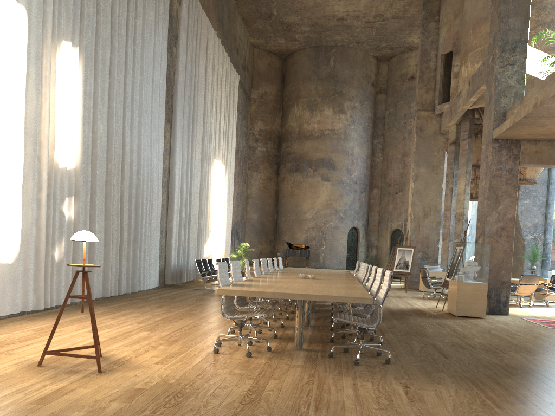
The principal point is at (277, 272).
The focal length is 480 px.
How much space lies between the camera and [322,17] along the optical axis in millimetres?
21045

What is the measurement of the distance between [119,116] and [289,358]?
7035 mm

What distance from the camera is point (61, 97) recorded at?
777 cm

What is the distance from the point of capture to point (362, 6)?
786 inches

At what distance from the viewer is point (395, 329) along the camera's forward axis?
772 centimetres

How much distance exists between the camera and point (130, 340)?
19.1 ft

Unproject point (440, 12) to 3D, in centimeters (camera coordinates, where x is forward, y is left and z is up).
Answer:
(1704, -584, 929)

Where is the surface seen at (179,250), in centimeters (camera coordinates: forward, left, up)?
(1397, 287, 64)

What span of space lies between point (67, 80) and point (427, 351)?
7.02 m

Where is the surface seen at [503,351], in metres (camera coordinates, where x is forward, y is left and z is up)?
(6.31, -3.00, -1.05)

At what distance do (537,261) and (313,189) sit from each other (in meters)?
11.3

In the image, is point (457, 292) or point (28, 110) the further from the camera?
point (457, 292)

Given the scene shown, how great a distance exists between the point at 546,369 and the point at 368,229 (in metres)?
21.0

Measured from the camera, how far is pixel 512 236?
10.4 metres

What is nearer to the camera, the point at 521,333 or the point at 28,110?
the point at 28,110

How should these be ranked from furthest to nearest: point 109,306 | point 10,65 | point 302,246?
point 302,246, point 109,306, point 10,65

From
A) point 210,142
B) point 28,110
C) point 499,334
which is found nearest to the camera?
point 28,110

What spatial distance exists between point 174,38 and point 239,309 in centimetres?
1012

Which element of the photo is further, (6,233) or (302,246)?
(302,246)

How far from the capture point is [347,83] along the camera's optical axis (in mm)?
24004

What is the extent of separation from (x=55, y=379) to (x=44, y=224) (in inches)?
161

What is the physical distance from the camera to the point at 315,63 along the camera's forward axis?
24.1 metres

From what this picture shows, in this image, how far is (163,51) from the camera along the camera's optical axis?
11927mm
